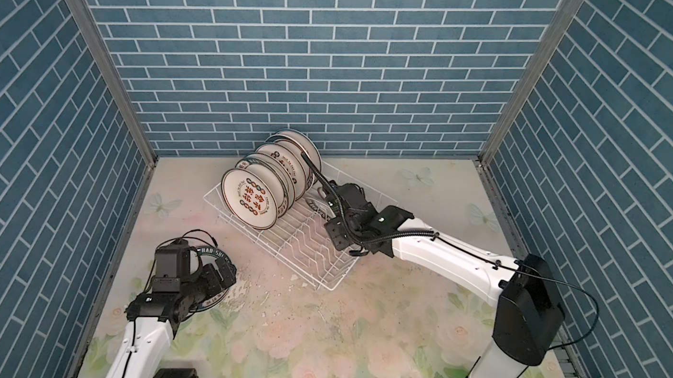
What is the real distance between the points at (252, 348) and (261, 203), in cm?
36.9
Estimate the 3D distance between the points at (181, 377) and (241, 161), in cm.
54.8
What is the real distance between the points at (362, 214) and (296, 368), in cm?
41.5
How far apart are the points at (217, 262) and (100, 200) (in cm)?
43.7
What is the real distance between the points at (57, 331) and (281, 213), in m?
0.59
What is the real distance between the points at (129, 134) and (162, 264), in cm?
67.6
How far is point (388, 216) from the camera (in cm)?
62.1
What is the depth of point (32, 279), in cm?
72.1
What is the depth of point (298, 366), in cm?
80.7
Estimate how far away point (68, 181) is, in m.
0.84
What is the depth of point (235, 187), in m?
1.01
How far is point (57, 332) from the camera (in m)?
0.80
